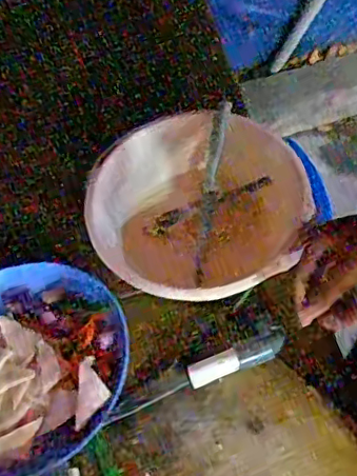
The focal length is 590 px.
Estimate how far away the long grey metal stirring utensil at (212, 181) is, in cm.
72.8
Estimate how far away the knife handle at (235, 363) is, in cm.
60.8
